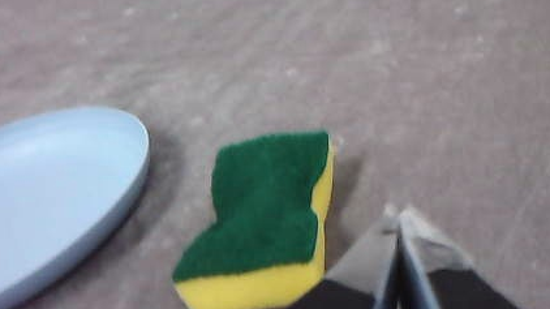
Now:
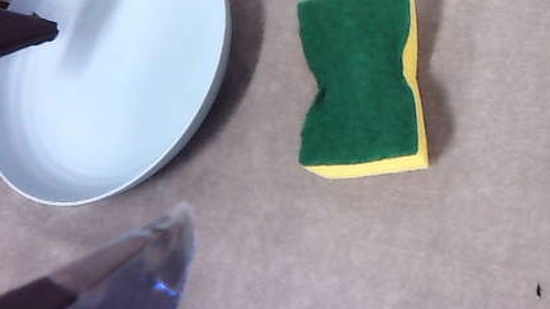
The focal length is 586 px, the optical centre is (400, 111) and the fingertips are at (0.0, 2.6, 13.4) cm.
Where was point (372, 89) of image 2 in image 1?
[276, 205]
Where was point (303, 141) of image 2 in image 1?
[183, 257]
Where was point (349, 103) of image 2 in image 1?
[247, 218]
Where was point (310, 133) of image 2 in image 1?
[195, 249]
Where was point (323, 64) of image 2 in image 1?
[229, 197]
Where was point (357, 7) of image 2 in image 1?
[277, 145]
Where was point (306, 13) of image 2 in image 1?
[225, 156]
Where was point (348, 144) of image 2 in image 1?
[236, 249]
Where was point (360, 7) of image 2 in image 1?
[279, 146]
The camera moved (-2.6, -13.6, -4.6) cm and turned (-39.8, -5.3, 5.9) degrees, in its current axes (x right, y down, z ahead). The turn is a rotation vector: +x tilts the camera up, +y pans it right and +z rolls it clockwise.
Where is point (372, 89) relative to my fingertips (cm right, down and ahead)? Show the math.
Same point in image 1: (276, 205)
Lens distortion: small
Corrected for the turn = (276, 205) rotated by (39.8, 5.3, -5.9) degrees = (309, -222)
Parallax in y = -222 - 89 = -311 px
Pixels from centre = -222 - 111 = -333 px
Depth = (focal length * move down - pixels from centre * move ahead) / parallax = (586 * (-13.6) - (-333) * (-4.6)) / (-311) = (-7969.6 - 1531.8) / (-311) = -9501.4 / (-311) = 30.6 cm
Right of the camera = (x - centre x) * depth / focal length = (372 - 400) * 30.6 / 586 = -1.5 cm
Down from the camera = (y - centre y) * depth / focal length = (89 - 111) * 30.6 / 586 = -1.1 cm
Offset = (right, down, depth) - fingertips = (-1.5, -1.1, 30.6) - (0.0, 2.6, 13.4) = (-1.5, -3.7, 17.2) cm
Between the fingers? no
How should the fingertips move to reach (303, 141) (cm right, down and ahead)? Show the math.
Same point in image 1: (183, 257)
Lens distortion: small
Corrected for the turn = (183, 257) rotated by (39.8, 5.3, -5.9) degrees = (227, -149)
Parallax in y = -149 - 141 = -290 px
Pixels from centre = -149 - 111 = -260 px
Depth = (focal length * move down - pixels from centre * move ahead) / parallax = (586 * (-13.6) - (-260) * (-4.6)) / (-290) = (-7969.6 - 1196) / (-290) = -9165.6 / (-290) = 31.6 cm
Right of the camera = (x - centre x) * depth / focal length = (303 - 400) * 31.6 / 586 = -5.2 cm
Down from the camera = (y - centre y) * depth / focal length = (141 - 111) * 31.6 / 586 = 1.6 cm
Offset = (right, down, depth) - fingertips = (-5.2, 1.6, 31.6) - (0.0, 2.6, 13.4) = (-5.2, -1.0, 18.2) cm
Between the fingers? no
